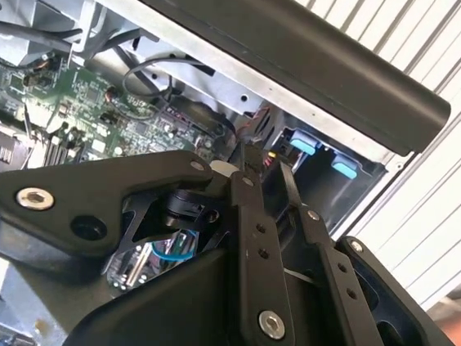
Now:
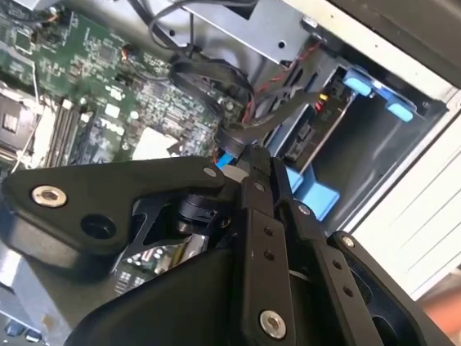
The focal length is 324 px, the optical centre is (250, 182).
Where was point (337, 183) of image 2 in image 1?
hidden
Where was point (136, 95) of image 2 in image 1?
[121, 132]
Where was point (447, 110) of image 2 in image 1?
[386, 171]
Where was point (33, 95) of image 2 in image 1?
[24, 131]
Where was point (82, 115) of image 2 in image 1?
[70, 151]
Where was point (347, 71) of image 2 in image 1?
[294, 132]
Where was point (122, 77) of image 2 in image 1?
[107, 116]
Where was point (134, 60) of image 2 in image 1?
[118, 101]
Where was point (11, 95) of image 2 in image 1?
[6, 130]
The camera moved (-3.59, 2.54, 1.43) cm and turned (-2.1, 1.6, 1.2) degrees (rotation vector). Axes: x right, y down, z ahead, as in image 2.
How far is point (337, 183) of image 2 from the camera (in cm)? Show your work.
Same point in image 1: hidden, so can't triangulate
Estimated depth ≈ 27.0 cm
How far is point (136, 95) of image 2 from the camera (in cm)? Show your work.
Same point in image 1: (121, 132)
Lens distortion: small
Without the rotation = (121, 132) rotated by (2.1, -1.6, -1.2) degrees = (108, 122)
Disparity in x = 108 - 136 = -28 px
Pixels from centre = 108 - 250 = -142 px
Depth = (focal length * move right - pixels from centre * move ahead) / disparity = (324 * (-3.59) - (-142) * 1.43) / (-28) = (-1163.16 - (-203.06)) / (-28) = -960.1 / (-28) = 34.3 cm
